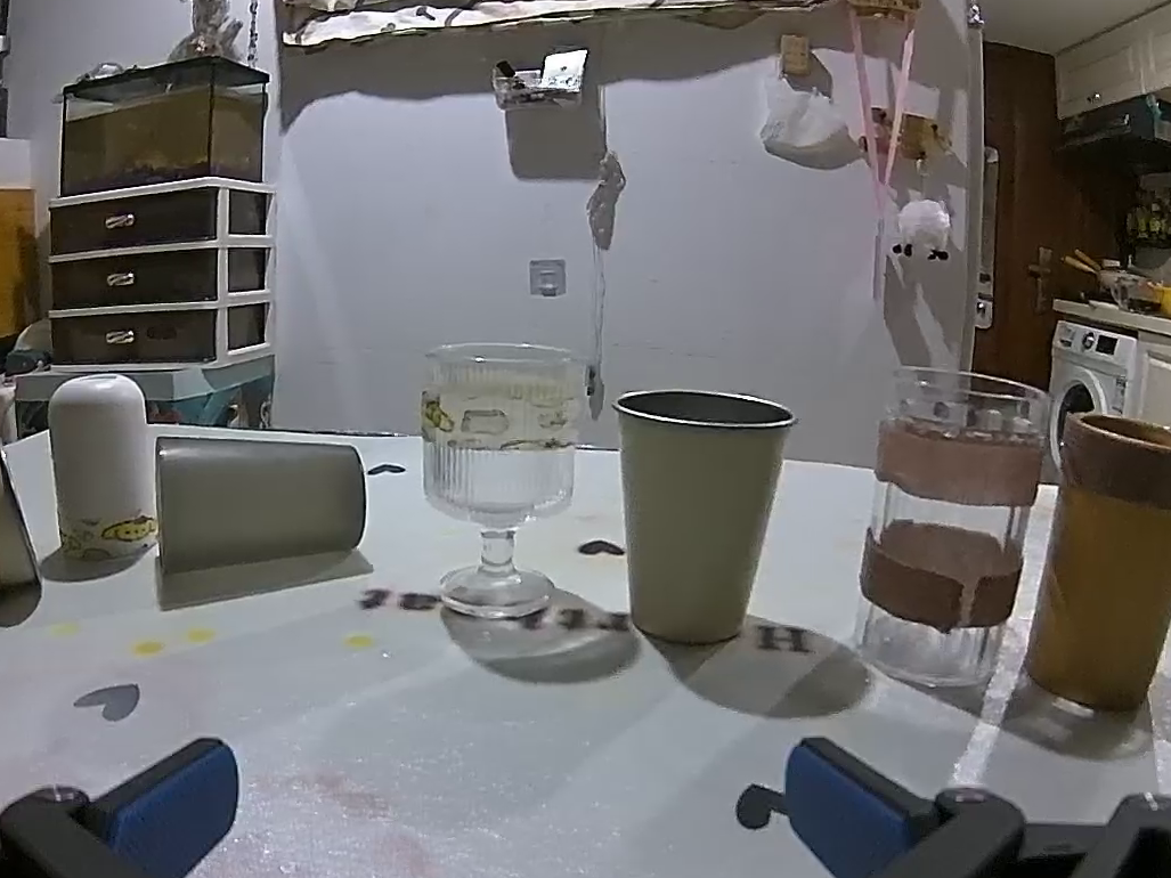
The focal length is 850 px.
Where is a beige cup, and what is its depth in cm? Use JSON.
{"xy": [701, 526], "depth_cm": 35.5}
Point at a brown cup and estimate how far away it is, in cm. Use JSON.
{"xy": [1117, 560], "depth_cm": 29.0}
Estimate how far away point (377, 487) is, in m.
0.607
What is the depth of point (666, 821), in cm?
25.5
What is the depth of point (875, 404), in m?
1.228
